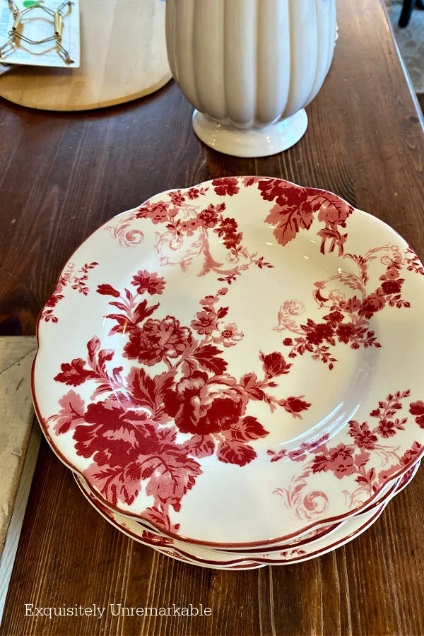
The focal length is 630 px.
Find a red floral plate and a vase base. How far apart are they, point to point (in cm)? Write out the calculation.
Red floral plate: at (246, 558), depth ≈ 38.8 cm
Vase base: at (251, 136), depth ≈ 61.6 cm
Gap across the image ≈ 32.5 cm
Depth gap = 61.6 − 38.8 = 22.8 cm
Straight-line distance = √(gap across the image² + depth gap²) = √(32.5² + 22.8²) = 39.7 cm
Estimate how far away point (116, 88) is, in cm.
69.0
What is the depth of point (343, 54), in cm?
71.5
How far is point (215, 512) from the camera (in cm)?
38.3
